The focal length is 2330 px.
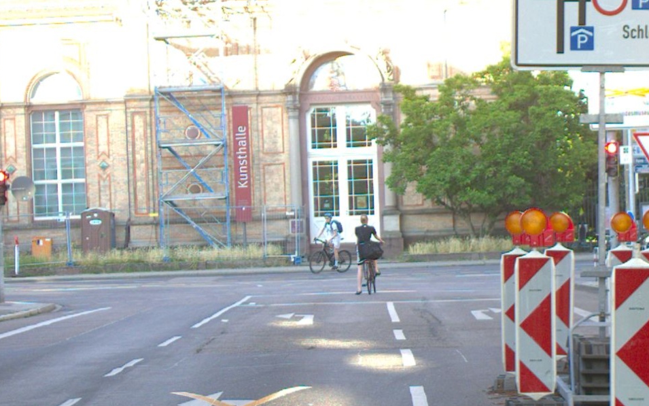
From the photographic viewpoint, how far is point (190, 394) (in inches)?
798

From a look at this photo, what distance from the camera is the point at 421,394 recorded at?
19.6m

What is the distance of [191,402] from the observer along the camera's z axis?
1957 cm

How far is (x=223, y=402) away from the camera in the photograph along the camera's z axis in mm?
19360

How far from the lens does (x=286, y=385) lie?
21265 mm

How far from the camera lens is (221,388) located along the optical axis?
68.9 feet

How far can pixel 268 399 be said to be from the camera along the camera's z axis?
19556 mm
